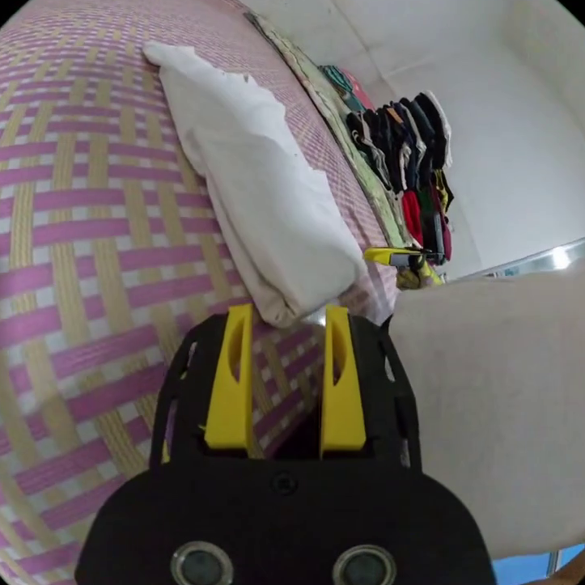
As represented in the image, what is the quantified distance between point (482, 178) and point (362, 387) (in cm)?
234.9

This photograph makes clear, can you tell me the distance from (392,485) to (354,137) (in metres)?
1.086

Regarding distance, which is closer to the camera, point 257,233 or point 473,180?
point 257,233

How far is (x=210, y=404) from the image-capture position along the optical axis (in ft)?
0.224

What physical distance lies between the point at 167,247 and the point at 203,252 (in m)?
0.031

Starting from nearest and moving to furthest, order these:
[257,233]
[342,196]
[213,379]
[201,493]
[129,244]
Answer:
[201,493], [213,379], [129,244], [257,233], [342,196]

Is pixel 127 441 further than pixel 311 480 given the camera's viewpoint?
Yes

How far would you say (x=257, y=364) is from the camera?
187 millimetres

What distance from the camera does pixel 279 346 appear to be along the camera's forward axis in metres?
0.214

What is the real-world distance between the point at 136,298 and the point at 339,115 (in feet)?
3.663

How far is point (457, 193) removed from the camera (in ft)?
5.224

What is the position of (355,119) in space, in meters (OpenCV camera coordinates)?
(0.272, -0.764, 0.811)

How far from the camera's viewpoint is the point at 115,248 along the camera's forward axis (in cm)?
12.1

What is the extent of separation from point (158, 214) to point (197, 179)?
0.066 meters

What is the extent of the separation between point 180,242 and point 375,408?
0.169 m

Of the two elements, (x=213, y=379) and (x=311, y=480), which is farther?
(x=213, y=379)

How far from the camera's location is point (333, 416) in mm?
66

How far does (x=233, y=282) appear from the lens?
19.3cm

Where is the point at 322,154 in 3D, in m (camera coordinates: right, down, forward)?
(0.079, -0.370, 0.546)

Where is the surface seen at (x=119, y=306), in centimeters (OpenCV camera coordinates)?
(-10.6, 0.7, 11.5)

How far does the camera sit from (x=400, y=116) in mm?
760

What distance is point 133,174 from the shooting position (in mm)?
142

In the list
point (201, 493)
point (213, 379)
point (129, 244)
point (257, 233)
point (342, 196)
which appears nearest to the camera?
point (201, 493)
